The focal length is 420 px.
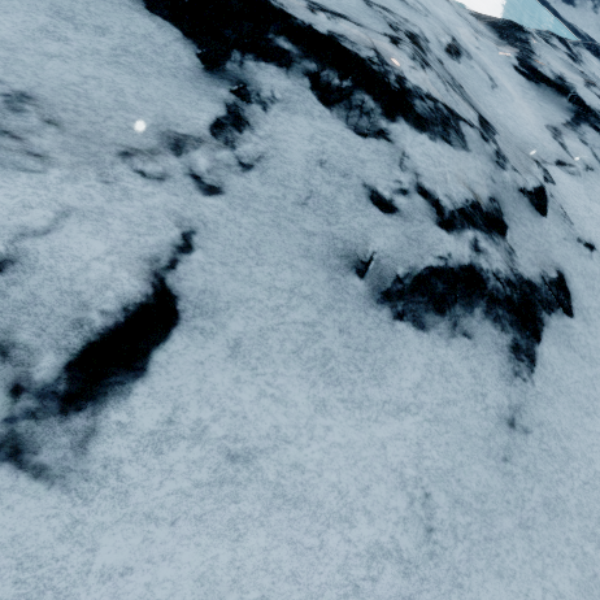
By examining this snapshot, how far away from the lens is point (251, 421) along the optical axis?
1947 mm

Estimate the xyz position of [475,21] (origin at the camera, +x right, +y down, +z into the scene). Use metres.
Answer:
(4.53, -7.12, 10.49)

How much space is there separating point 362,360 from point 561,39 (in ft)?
65.5

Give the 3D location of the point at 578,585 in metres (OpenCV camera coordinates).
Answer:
(1.67, 1.70, 2.34)

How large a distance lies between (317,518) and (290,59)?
3387 millimetres

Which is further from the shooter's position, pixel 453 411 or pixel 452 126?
pixel 452 126

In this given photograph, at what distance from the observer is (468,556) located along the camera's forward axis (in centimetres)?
212

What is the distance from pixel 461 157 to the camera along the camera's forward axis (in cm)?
414

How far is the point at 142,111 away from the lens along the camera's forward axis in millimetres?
2640

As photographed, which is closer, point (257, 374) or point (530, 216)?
point (257, 374)

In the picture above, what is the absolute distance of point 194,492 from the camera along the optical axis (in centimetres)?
169

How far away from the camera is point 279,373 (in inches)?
84.4

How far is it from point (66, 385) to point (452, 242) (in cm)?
283

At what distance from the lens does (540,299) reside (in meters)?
3.82

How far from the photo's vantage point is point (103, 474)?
1.59m

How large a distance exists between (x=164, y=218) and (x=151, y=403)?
0.98 meters

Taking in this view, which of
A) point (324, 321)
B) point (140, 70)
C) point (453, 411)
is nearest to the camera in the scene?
point (324, 321)

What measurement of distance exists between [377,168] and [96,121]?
1.96 metres

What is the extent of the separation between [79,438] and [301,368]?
3.44 ft

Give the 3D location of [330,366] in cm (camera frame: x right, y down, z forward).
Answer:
(18, 38, 232)

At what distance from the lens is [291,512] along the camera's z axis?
1.82 m

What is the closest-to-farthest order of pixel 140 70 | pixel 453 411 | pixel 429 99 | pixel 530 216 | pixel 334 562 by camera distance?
pixel 334 562, pixel 453 411, pixel 140 70, pixel 429 99, pixel 530 216
